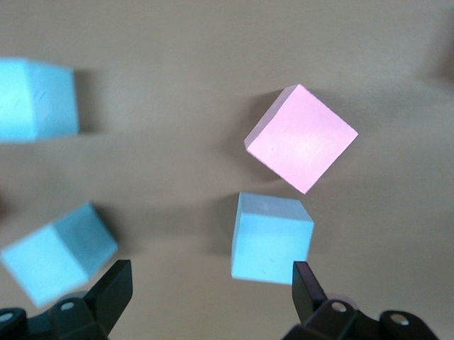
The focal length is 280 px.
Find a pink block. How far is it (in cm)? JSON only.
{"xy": [299, 138], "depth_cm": 20.8}
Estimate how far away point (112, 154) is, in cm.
27.7
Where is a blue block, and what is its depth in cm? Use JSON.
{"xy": [273, 226], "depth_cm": 22.6}
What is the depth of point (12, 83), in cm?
20.7
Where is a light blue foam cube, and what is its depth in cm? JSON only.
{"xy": [38, 106], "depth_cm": 22.1}
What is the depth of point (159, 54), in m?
0.254
